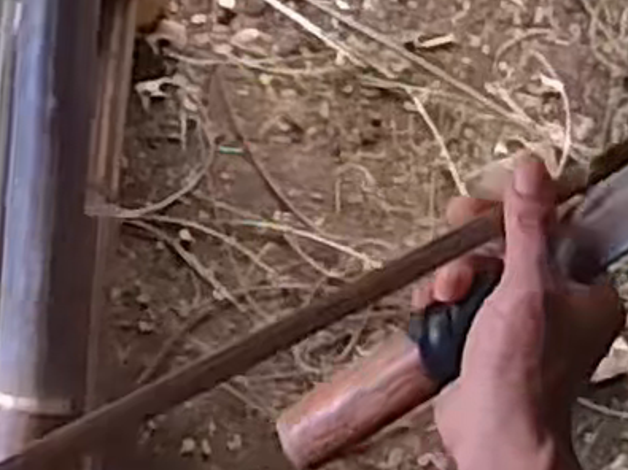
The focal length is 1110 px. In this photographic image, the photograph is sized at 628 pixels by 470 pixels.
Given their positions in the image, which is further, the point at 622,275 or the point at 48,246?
the point at 622,275

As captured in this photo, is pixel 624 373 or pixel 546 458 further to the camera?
pixel 624 373

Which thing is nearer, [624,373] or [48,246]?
[48,246]

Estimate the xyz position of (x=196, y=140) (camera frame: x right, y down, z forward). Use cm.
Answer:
(-14.2, -11.4, 138.2)

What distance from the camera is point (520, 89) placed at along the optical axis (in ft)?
4.413

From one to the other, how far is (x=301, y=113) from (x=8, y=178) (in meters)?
0.403

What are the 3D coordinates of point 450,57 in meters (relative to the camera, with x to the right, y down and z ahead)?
(0.167, -0.215, 1.360)

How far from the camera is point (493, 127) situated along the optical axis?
1.344m

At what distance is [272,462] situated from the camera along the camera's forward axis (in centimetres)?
134.5

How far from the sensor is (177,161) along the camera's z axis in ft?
4.553

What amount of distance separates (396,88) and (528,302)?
93.8 cm

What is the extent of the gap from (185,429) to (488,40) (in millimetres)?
601

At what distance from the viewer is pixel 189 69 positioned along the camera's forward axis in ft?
4.531

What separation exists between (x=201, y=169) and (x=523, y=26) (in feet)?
1.411

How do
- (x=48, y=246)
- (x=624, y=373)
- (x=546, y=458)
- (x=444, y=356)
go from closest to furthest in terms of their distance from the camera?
(x=546, y=458), (x=444, y=356), (x=48, y=246), (x=624, y=373)

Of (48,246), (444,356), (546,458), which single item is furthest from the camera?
(48,246)

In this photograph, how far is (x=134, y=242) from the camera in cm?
139.4

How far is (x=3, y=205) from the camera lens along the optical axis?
1.093 metres

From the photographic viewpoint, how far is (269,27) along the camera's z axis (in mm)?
1379

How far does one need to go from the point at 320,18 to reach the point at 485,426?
0.986 m

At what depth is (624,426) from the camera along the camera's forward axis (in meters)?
1.303

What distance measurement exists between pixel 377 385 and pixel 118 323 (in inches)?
36.53

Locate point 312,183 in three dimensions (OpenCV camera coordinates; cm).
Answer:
(-0.1, -6.3, 136.8)
